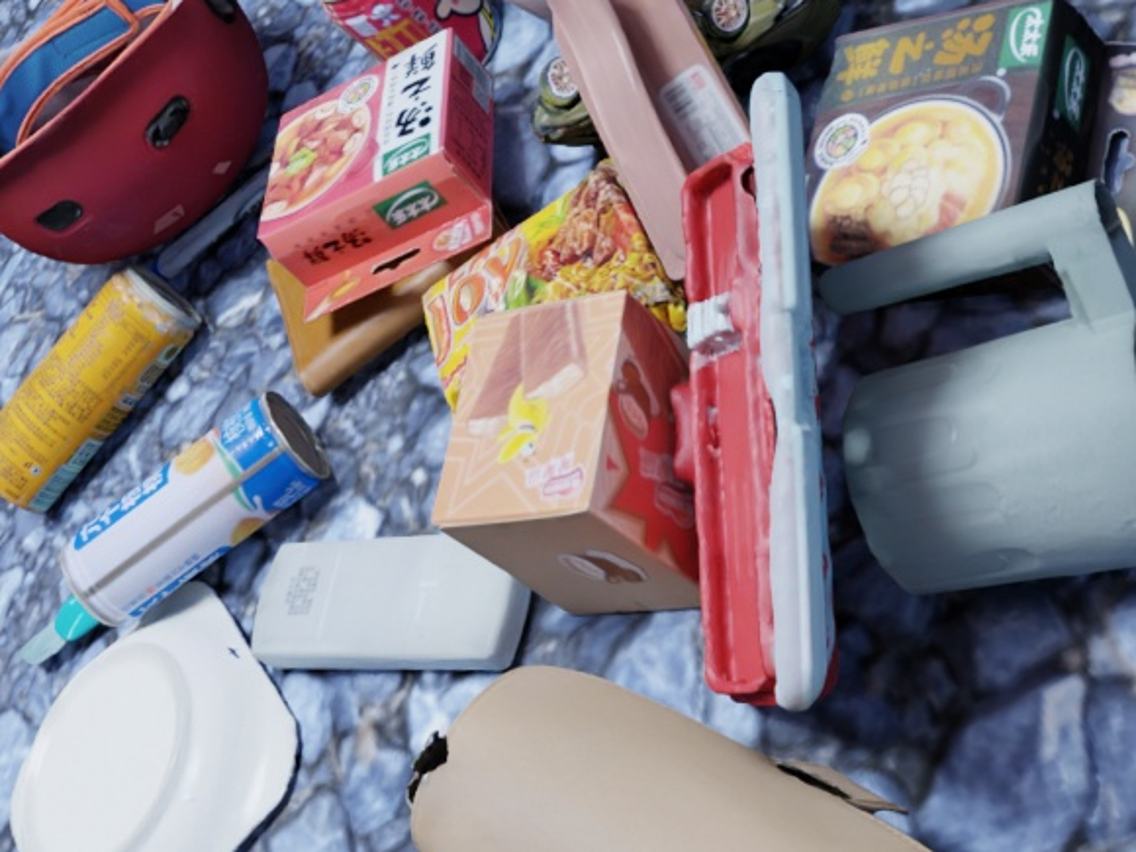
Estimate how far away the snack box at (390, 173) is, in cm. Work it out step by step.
Endpoints: (258, 237), (492, 112)
Physical span: about 13.4 cm
Apparent span = sqrt((492 - 258)^2 + (237 - 112)^2) = 265 px
Focal length: about 1800 px
Distance = focal length * physical span / apparent span = 1800 * 13.4 / 265 = 91.0 cm
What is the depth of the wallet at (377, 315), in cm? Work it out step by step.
Endpoints: (267, 263), (461, 263)
Physical span: about 10.1 cm
Apparent span = 461 - 267 = 194 px
Distance = focal length * physical span / apparent span = 1800 * 10.1 / 194 = 93.7 cm
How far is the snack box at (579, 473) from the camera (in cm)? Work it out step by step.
Endpoints: (577, 297), (575, 614)
Physical span: about 12.6 cm
Apparent span = sqrt((577 - 575)^2 + (614 - 297)^2) = 317 px
Distance = focal length * physical span / apparent span = 1800 * 12.6 / 317 = 71.5 cm
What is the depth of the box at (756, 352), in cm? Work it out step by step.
Endpoints: (756, 87), (792, 712)
Physical span: about 21.6 cm
Apparent span = sqrt((792 - 756)^2 + (712 - 87)^2) = 626 px
Distance = focal length * physical span / apparent span = 1800 * 21.6 / 626 = 62.1 cm
